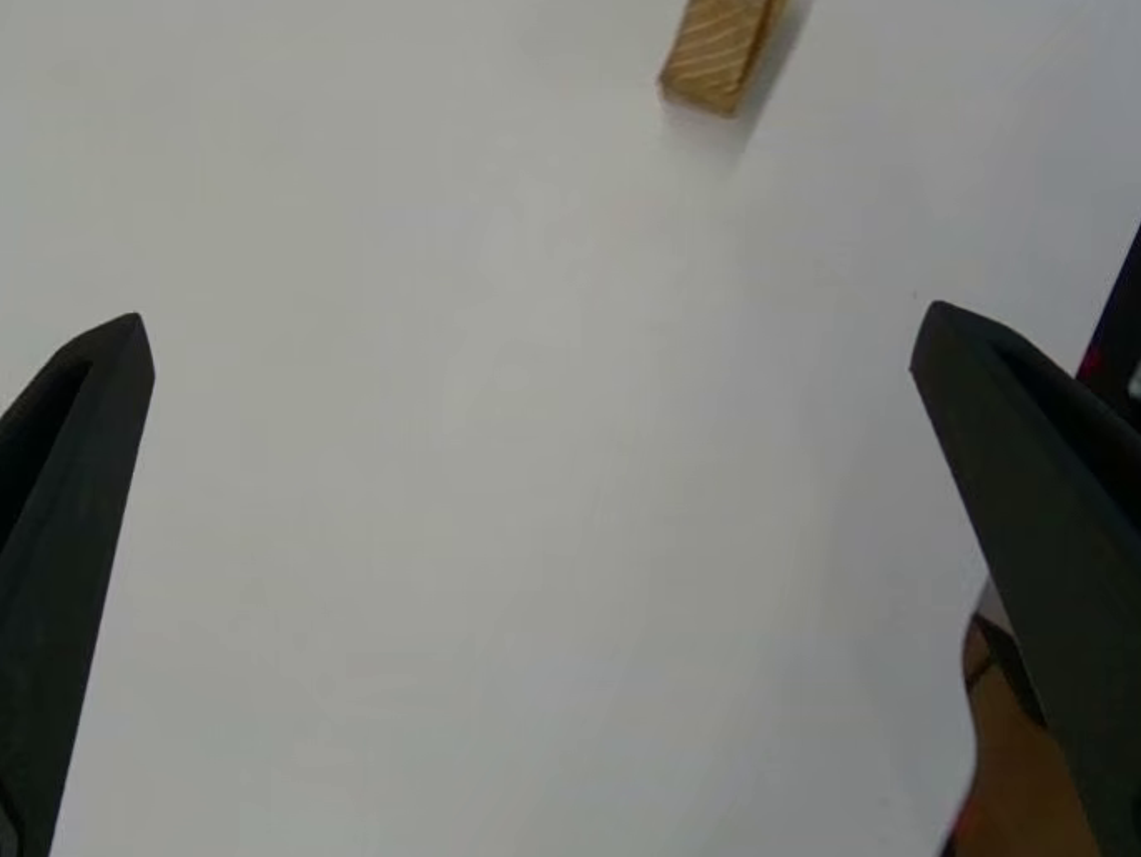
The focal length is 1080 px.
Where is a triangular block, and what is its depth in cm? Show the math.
Pixel: (729, 22)
Edges: (686, 5), (769, 39)
Apparent size = √((769 − 686)² + (39 − 5)²) = 90 px
True size ≈ 3.2 cm
Distance = focal length × true size / apparent size = 1080 × 3.2 / 90 = 38.4 cm
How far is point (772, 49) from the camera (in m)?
0.415
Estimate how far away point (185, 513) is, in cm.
48.7
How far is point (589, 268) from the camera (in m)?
0.437
